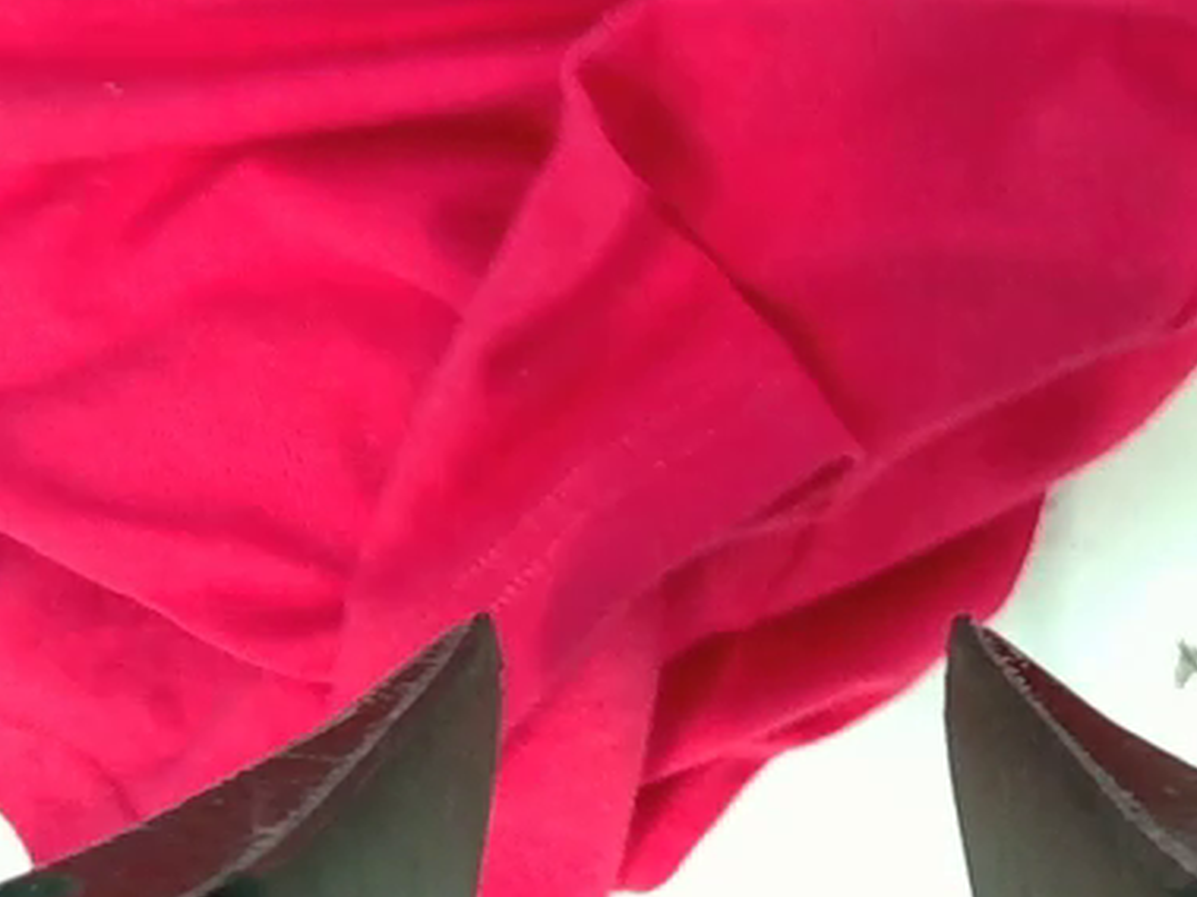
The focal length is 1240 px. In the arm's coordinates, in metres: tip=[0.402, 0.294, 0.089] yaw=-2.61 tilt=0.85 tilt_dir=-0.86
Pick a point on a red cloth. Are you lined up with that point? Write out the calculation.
Red cloth: at (352, 181)
Where the gripper would land if lowered straight down: (793, 598)
Offset right in the picture ≈ -0.077 m
Offset up in the picture ≈ 0.071 m
Picture right, in the arm's axes = (cos(yaw), sin(yaw)) = (cos(-2.61), sin(-2.61)) = (-0.862, -0.507)
Picture up, in the arm's axes = (-sin(yaw), cos(yaw)) = (0.507, -0.862)
Move = offset right × picture right + offset up × picture up = -0.077 × (-0.862, -0.507) + 0.071 × (0.507, -0.862) = (0.102, -0.022) m
Target = tip + move = (0.402, 0.294) + (0.102, -0.022) = (0.504, 0.272) m
Length of the move = √(0.102² + (-0.022)²) = 0.104 m
Lined up (within 0.02 m)? 0.104 ≥ 0.02, so no
